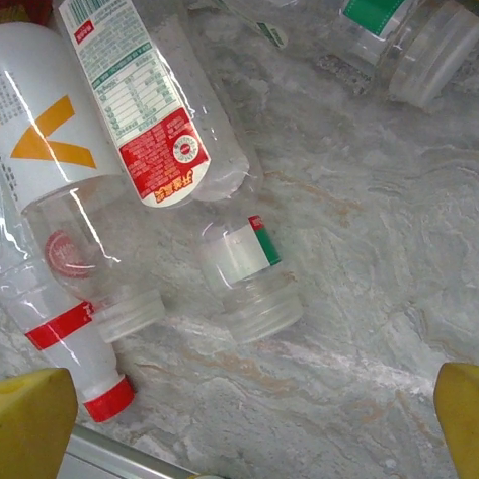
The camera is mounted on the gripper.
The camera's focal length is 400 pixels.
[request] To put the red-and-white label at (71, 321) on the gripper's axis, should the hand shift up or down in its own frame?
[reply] down
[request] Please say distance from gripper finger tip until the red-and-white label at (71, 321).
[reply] 19.3 cm
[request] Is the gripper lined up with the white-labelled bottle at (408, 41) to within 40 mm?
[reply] no
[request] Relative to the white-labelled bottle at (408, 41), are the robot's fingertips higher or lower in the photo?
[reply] lower
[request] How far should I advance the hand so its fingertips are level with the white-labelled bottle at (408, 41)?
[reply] 10.9 cm
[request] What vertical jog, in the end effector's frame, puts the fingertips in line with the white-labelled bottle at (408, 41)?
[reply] up 7.6 cm
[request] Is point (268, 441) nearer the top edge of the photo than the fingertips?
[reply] no
